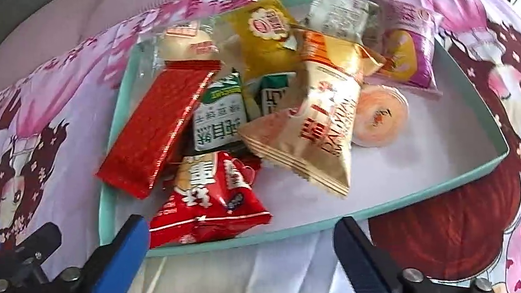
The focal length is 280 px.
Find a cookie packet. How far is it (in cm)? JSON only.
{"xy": [212, 203], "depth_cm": 14.5}
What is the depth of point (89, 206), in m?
0.224
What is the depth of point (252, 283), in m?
0.156
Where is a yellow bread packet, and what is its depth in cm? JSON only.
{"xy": [307, 139], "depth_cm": 13.4}
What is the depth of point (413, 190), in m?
0.155
